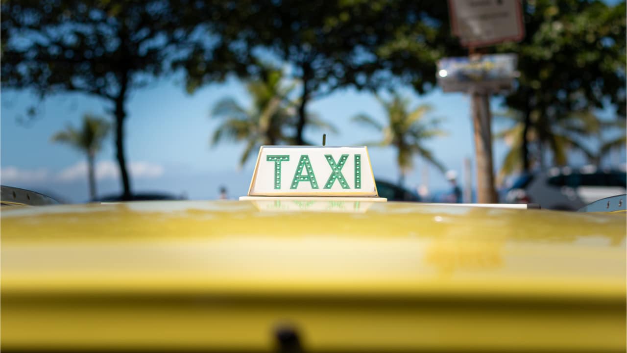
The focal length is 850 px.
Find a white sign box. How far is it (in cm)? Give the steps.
Pixel: (313, 172)
Edges: (254, 171), (371, 172)
Size in the image = sqrt((371 - 254)^2 + (172 - 171)^2) = 117 px
Actual size ≈ 26.2 cm
Depth = focal length * actual size / size in the image = 850 * 26.2 / 117 = 190.3 cm
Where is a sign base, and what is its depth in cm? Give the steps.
Pixel: (312, 198)
Edges: (239, 197), (386, 198)
Size in the image = sqrt((386 - 239)^2 + (198 - 197)^2) = 147 px
Actual size ≈ 31.2 cm
Depth = focal length * actual size / size in the image = 850 * 31.2 / 147 = 180.4 cm
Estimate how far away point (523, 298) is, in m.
1.496
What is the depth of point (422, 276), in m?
1.500
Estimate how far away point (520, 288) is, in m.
1.497
